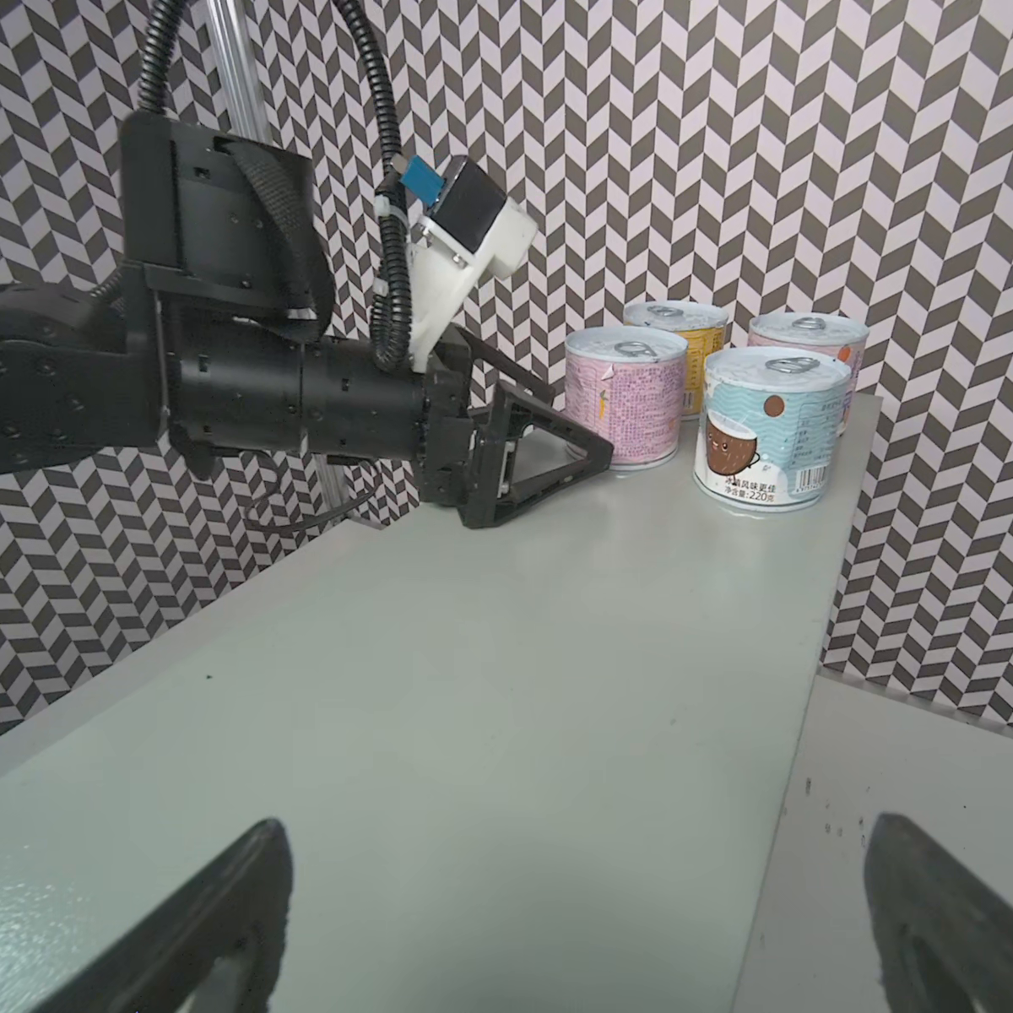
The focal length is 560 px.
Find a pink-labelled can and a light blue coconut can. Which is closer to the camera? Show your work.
Pink-labelled can: pixel (623, 364), depth ≈ 30.8 cm
Light blue coconut can: pixel (775, 392), depth ≈ 26.9 cm
Comparison: 26.9 < 30.8
Closer: light blue coconut can
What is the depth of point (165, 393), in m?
0.24
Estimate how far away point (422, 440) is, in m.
0.28
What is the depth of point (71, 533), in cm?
66.1
